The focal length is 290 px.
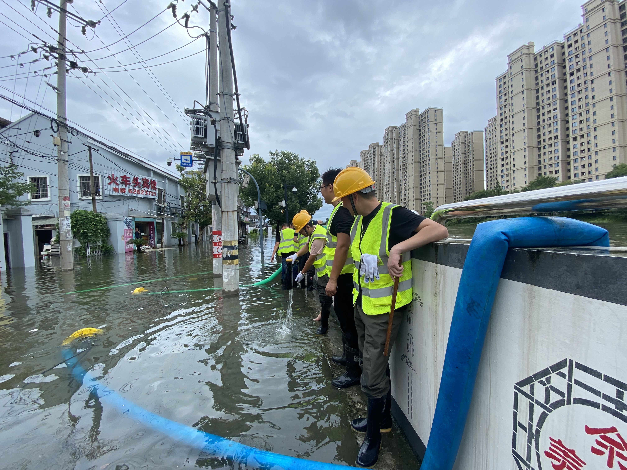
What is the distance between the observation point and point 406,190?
207 feet

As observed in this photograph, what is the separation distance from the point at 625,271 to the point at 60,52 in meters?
18.4

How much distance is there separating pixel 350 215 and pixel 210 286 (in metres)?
6.86

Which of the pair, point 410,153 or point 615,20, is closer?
point 615,20

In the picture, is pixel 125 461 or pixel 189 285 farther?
pixel 189 285

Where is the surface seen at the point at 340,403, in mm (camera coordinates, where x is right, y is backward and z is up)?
(242, -2586, -1496)

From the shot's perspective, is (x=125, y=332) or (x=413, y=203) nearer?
(x=125, y=332)

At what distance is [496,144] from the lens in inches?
2276

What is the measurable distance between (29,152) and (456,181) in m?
77.7

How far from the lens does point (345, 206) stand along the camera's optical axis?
214cm

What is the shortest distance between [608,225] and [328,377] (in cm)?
260

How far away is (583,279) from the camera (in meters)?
0.87

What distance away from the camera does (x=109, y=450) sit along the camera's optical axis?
6.86 feet

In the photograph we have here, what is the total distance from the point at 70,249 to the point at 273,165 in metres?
17.0

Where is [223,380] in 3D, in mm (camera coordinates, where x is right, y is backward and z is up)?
(-939, -3037, -1510)

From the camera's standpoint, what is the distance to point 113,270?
13.0m

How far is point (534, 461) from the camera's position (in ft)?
3.44

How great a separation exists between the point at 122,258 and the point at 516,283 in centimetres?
2192

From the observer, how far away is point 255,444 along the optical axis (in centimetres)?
211

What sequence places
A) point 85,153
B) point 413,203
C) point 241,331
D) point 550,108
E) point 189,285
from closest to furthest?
point 241,331 < point 189,285 < point 85,153 < point 550,108 < point 413,203

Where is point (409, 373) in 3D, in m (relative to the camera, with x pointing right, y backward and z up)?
(0.68, -2.06, -0.98)

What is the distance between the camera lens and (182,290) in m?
7.77

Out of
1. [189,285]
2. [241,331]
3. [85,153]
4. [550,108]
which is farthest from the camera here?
[550,108]
